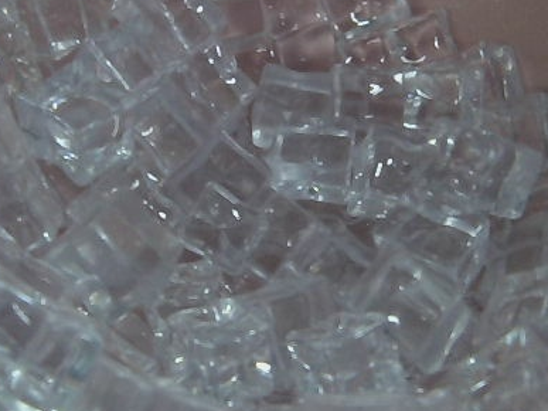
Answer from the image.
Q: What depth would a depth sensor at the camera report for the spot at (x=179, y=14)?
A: 0.206 meters.
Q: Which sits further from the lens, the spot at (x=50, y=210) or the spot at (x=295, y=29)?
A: The spot at (x=295, y=29).
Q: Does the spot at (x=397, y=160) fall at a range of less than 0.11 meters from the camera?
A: No.
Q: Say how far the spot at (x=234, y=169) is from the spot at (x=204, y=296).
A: 0.041 meters.
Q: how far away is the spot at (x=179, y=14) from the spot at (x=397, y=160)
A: 0.082 meters.
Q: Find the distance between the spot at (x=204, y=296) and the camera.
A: 0.186 meters.
